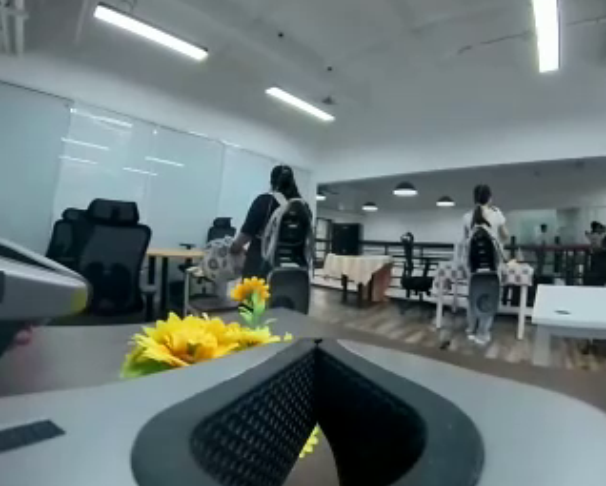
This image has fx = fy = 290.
depth of pixel (334, 317)
3.71 meters
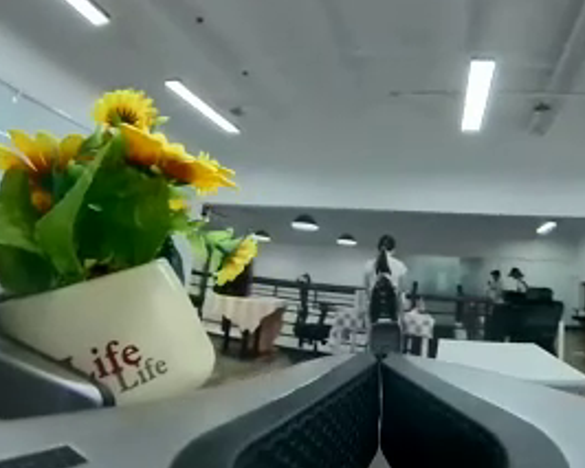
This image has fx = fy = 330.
depth of pixel (251, 170)
5.45 meters
